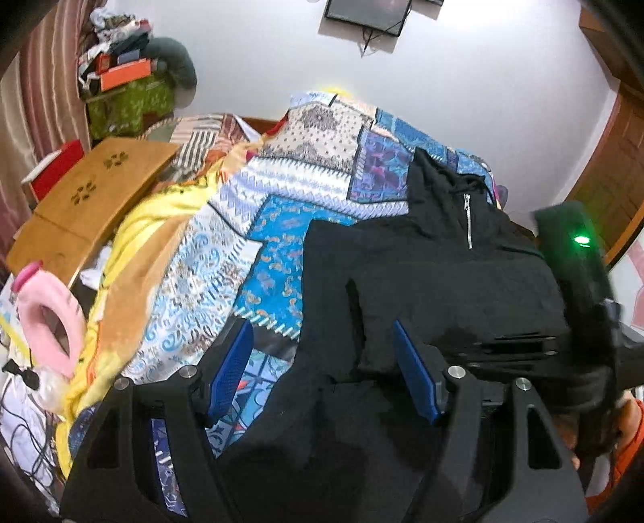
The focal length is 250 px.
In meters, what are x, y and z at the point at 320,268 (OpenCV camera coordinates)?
(-0.002, 0.012, 0.325)

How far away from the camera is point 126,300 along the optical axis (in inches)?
8.48

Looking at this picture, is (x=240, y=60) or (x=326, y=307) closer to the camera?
(x=326, y=307)

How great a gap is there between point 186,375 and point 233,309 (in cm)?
21.0

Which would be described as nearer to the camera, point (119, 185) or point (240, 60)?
point (119, 185)

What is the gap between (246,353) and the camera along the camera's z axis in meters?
0.103

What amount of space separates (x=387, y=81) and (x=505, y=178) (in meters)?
1.141

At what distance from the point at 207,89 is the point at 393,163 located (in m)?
1.330

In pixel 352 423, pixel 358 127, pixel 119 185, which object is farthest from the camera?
pixel 358 127

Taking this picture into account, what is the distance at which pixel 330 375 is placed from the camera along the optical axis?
229 millimetres

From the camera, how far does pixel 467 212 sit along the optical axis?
0.373 meters

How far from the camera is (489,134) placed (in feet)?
3.932

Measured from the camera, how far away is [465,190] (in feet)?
1.292

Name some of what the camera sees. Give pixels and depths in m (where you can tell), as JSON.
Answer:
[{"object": "black hoodie", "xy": [423, 282]}, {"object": "patchwork quilt", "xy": [258, 225], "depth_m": 0.383}]

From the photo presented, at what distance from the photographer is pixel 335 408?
199mm

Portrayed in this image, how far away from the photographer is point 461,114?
114.4 cm

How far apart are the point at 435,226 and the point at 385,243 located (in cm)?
10.3

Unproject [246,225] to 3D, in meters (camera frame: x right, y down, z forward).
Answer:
(-0.122, -0.054, 0.383)
